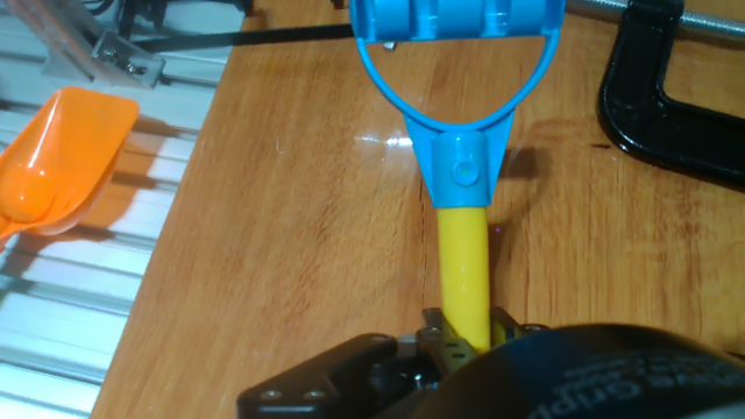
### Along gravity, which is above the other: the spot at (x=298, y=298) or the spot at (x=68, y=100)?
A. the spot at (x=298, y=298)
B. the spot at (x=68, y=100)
B. the spot at (x=68, y=100)

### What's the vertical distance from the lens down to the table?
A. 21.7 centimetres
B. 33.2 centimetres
B. 33.2 centimetres

